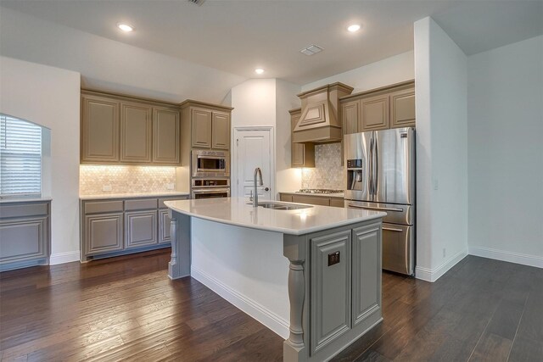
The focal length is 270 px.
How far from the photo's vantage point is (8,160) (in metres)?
3.91

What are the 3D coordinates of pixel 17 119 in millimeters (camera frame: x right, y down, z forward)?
(-3651, -878, 3947)

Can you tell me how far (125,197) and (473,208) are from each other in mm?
5359

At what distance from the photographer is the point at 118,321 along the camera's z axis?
7.70 feet

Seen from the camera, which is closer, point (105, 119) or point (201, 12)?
point (201, 12)

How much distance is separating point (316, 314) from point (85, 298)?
2.42 meters

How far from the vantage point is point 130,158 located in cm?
468

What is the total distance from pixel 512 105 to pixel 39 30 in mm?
6326

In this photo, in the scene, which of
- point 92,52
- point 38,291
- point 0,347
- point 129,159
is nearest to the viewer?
point 0,347

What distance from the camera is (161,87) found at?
4848 millimetres

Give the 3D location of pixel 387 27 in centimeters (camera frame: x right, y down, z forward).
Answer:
(146, -193, 346)

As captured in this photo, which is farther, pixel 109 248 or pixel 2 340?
pixel 109 248

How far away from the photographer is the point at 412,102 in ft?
12.0

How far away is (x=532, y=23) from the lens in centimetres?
329

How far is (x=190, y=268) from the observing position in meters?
3.45

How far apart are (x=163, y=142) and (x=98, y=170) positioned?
114cm

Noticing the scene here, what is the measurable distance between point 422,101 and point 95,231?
4757 mm

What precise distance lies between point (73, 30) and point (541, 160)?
6.34 meters

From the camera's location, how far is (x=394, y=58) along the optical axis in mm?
4363

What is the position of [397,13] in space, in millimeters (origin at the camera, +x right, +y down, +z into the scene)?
(1450, -1924, 3162)

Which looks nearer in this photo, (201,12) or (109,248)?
(201,12)

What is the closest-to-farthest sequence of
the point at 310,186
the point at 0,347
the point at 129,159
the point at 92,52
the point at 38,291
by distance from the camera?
the point at 0,347, the point at 38,291, the point at 92,52, the point at 129,159, the point at 310,186

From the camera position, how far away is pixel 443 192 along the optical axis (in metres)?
3.48
